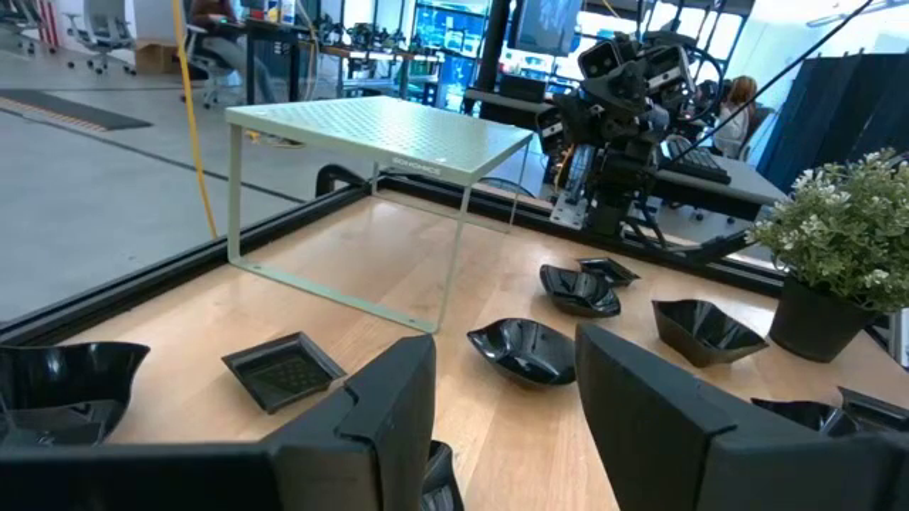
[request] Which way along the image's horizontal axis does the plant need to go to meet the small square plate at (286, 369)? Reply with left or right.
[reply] Left.
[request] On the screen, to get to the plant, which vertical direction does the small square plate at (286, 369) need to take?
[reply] Up.
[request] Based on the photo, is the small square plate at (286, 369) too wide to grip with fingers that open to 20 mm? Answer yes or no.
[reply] Yes.
